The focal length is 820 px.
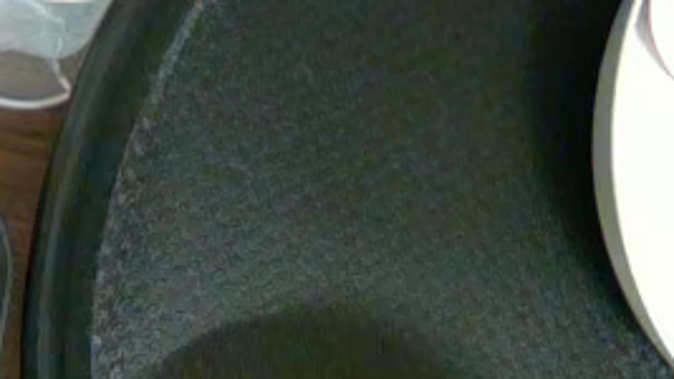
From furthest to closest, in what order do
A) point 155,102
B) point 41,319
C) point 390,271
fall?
point 390,271 > point 155,102 > point 41,319

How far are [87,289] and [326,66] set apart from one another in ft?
0.275

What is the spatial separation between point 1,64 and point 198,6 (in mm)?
50

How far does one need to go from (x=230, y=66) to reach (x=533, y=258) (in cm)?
9.8

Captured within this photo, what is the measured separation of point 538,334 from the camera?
236mm

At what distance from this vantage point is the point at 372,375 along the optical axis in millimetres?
219

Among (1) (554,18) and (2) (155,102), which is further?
(1) (554,18)

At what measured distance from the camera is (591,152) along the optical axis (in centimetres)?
24.4

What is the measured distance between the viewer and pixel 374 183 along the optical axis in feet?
0.728

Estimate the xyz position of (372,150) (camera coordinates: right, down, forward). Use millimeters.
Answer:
(8, -10, 222)

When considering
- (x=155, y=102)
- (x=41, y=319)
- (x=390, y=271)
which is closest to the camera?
(x=41, y=319)

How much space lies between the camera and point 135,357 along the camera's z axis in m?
0.197

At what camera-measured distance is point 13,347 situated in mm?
186

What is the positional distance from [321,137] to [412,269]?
4.3 centimetres

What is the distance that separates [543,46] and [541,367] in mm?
88

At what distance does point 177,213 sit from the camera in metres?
0.203

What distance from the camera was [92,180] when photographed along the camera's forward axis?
18.8 cm

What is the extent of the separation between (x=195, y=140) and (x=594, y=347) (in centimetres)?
12.7

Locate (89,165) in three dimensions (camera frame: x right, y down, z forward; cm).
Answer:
(-5.7, -0.6, 18.6)

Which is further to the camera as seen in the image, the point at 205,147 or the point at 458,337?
the point at 458,337

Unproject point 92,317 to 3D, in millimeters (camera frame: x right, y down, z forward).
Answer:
(-60, 31, 192)

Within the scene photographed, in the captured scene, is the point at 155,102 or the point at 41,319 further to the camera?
the point at 155,102

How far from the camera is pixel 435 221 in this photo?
0.227 metres
